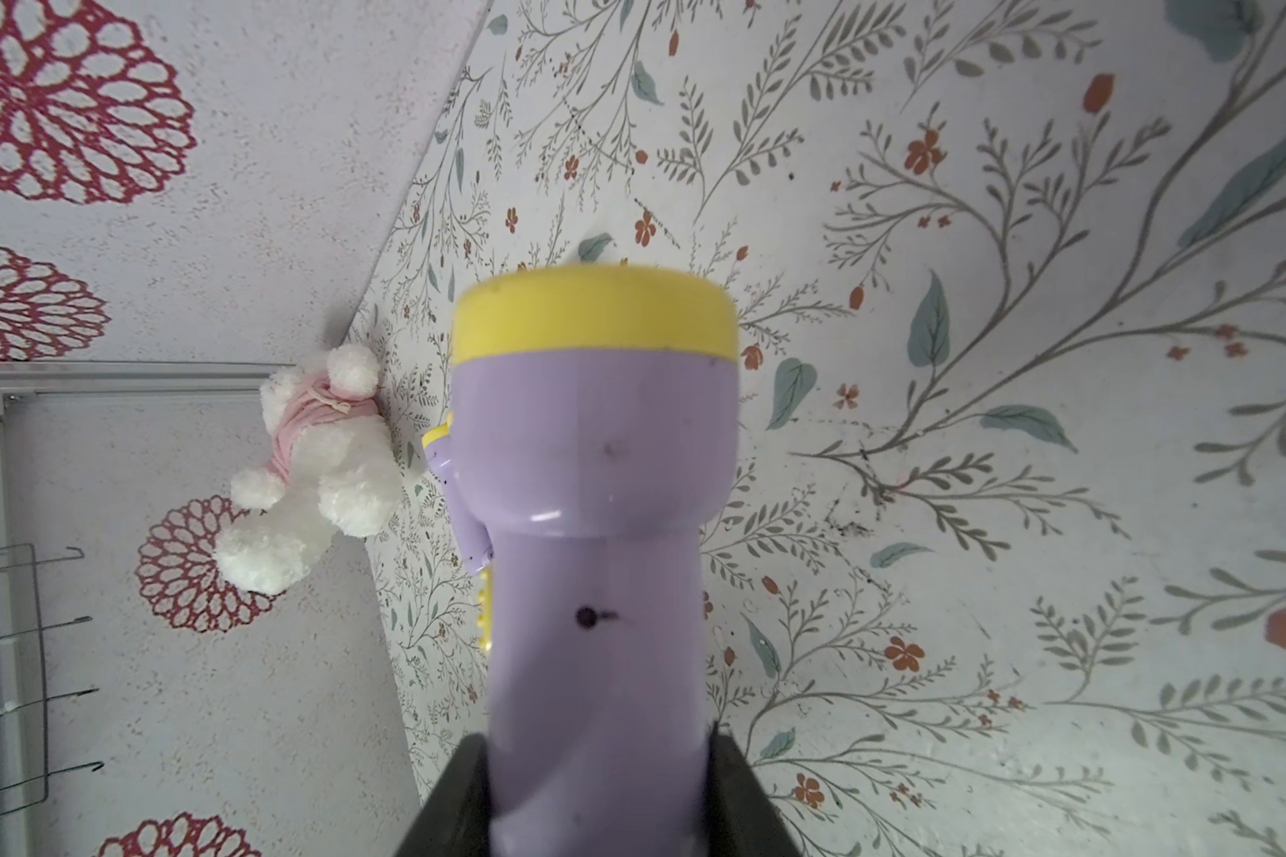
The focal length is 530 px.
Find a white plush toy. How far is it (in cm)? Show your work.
Position in the image: (331, 481)
Opposite edges: (285, 589), (361, 345)
Span in pixels = √((361 - 285)² + (589 - 345)²) = 256 px
Real span ≈ 24.7 cm
Depth = focal length × real span / span in pixels = 530 × 24.7 / 256 = 51.1 cm
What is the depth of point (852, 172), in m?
0.218
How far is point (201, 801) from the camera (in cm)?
61.7
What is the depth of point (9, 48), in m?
0.365
